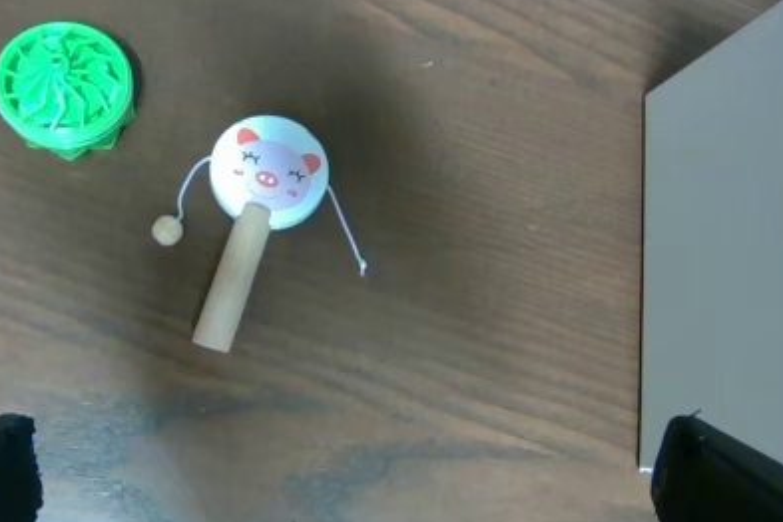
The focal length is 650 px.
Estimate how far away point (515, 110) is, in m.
0.317
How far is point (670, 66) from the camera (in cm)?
34.5
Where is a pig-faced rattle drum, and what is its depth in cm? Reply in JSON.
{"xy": [267, 162], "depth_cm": 27.2}
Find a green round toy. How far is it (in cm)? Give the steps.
Location: (60, 74)
Edges: (62, 22), (62, 156)
Size in pixels = 156 − 22 = 134 px
Physical size ≈ 5.4 cm
Distance from the camera = focal length × physical size / size in pixels = 650 × 5.4 / 134 = 26.2 cm
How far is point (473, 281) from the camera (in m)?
0.289
